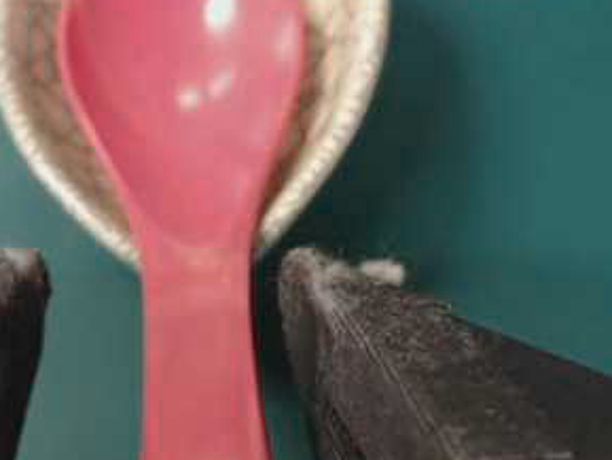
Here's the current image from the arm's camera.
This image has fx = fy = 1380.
The estimated depth of the spoon at pixel (187, 257) from the camera is 18.5cm.
Measured from the camera, the point at (356, 172) is 22.0cm away.
In the real scene, the spoon at pixel (187, 257) and the point at (34, 427) are separated by 3.5cm, point to point.
The distance from the camera to the point at (240, 249) is 18.6cm.
The point at (208, 68) has a depth from the camera of 20.7cm.
The point at (342, 41) is at a depth of 20.9cm.
Between the point at (214, 338) and the point at (500, 291), the one closer to the camera is the point at (214, 338).
The camera sees the point at (34, 427) at a depth of 19.4cm.
